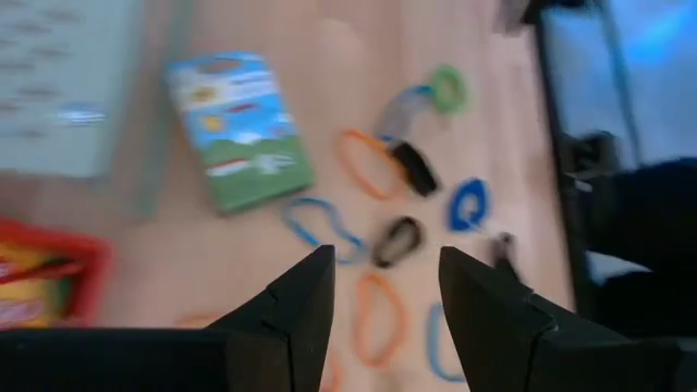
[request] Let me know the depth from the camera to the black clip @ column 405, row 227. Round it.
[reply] In this image, the depth of the black clip @ column 405, row 227 is roughly 31 centimetres.
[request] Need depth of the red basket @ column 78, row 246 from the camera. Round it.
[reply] The distance from the camera to the red basket @ column 78, row 246 is 19 centimetres.
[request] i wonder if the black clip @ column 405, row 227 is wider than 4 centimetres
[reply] No.
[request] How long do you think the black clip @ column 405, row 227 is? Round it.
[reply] The physical length of the black clip @ column 405, row 227 comes to roughly 5 centimetres.
